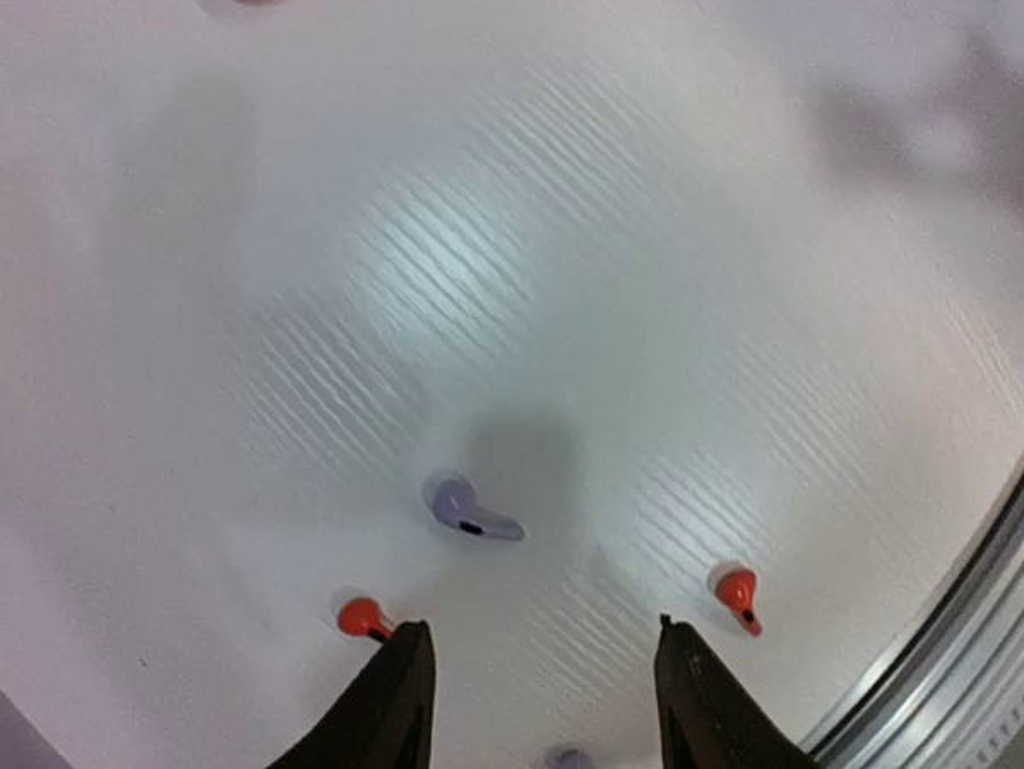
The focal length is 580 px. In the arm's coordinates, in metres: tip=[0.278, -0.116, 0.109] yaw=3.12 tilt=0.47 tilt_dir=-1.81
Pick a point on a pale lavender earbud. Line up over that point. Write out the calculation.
Pale lavender earbud: at (454, 504)
Where the gripper would land: (510, 511)
Error right in the picture ≈ -0.019 m
Error up in the picture ≈ 0.004 m
Picture right, in the arm's axes = (cos(yaw), sin(yaw)) = (cos(3.12), sin(3.12)) = (-1.000, 0.022)
Picture up, in the arm's axes = (-sin(yaw), cos(yaw)) = (-0.022, -1.000)
Move = error right * picture right + error up * picture up = -0.019 * (-1.000, 0.022) + 0.004 * (-0.022, -1.000) = (0.019, -0.004) m
Target = tip + move = (0.278, -0.116) + (0.019, -0.004) = (0.297, -0.120) m
Distance to move = sqrt(0.019^2 + (-0.004)^2) = 0.019 m
Already lined up (within 0.02 m)? 0.019 < 0.02, so yes
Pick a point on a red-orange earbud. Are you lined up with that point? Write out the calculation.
Red-orange earbud: at (737, 588)
Where the gripper would land: (510, 511)
Error right in the picture ≈ 0.084 m
Error up in the picture ≈ -0.032 m
Picture right, in the arm's axes = (cos(yaw), sin(yaw)) = (cos(3.12), sin(3.12)) = (-1.000, 0.022)
Picture up, in the arm's axes = (-sin(yaw), cos(yaw)) = (-0.022, -1.000)
Move = error right * picture right + error up * picture up = 0.084 * (-1.000, 0.022) + (-0.032) * (-0.022, -1.000) = (-0.083, 0.034) m
Target = tip + move = (0.278, -0.116) + (-0.083, 0.034) = (0.195, -0.082) m
Distance to move = sqrt((-0.083)^2 + 0.034^2) = 0.090 m
Lined up (within 0.02 m)? 0.090 >= 0.02, so no
